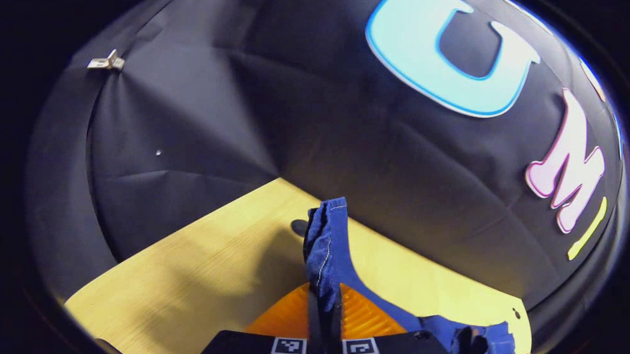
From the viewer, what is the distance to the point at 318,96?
35.8cm

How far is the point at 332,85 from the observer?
334 mm

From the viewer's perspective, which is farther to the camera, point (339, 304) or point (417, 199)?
point (417, 199)

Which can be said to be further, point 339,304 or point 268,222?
point 268,222

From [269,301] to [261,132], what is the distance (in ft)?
1.287

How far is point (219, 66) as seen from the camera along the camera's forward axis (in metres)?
0.356

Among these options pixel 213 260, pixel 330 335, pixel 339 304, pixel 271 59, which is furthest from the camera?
pixel 271 59

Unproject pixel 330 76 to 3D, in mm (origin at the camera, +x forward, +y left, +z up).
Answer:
(325, -26, 207)

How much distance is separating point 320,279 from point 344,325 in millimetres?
49

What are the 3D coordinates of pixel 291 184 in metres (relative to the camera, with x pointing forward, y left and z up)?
(0.537, 0.063, -0.022)

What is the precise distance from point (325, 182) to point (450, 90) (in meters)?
0.339

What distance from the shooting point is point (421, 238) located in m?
0.419

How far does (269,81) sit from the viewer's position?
37.7 cm

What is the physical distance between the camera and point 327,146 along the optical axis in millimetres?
410

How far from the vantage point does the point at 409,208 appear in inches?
15.53

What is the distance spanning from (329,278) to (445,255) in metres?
0.453

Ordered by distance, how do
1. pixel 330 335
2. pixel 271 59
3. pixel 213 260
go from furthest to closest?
pixel 271 59 > pixel 213 260 > pixel 330 335

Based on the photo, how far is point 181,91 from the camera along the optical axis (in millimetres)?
336

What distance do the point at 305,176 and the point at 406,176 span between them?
9.09 inches

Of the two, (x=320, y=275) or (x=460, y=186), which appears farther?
(x=460, y=186)

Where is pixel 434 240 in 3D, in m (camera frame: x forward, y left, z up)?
(0.402, -0.285, -0.169)

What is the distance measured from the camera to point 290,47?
1.046ft

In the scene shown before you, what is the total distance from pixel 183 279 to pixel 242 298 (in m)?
0.087
